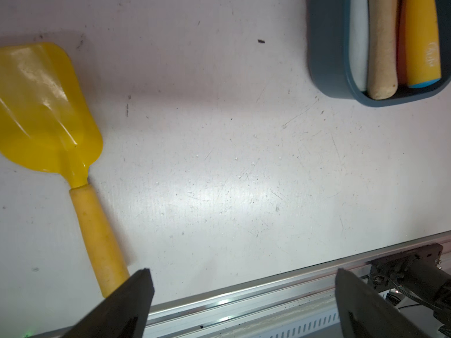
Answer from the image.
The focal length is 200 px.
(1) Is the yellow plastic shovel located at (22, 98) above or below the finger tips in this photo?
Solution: Above.
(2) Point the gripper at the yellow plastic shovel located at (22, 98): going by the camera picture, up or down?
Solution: Up.
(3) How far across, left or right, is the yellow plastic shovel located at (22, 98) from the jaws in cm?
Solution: Left 15.3 centimetres.
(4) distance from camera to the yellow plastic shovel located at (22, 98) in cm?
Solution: 13.6 centimetres.
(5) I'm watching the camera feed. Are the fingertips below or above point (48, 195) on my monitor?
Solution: Below.
